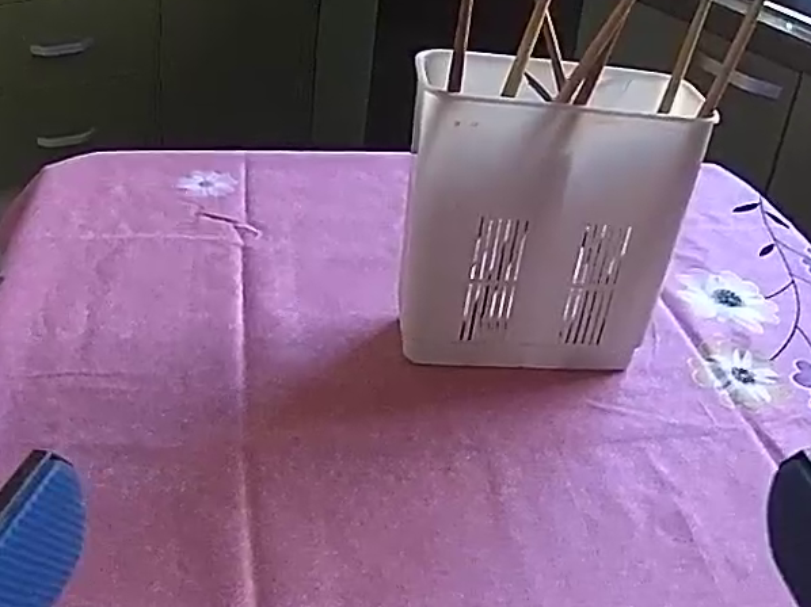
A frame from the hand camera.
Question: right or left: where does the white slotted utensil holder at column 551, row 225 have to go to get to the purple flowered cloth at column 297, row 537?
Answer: left

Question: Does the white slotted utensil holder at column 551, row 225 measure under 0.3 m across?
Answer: yes

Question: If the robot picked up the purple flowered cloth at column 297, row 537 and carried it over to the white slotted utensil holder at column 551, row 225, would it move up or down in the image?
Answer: up

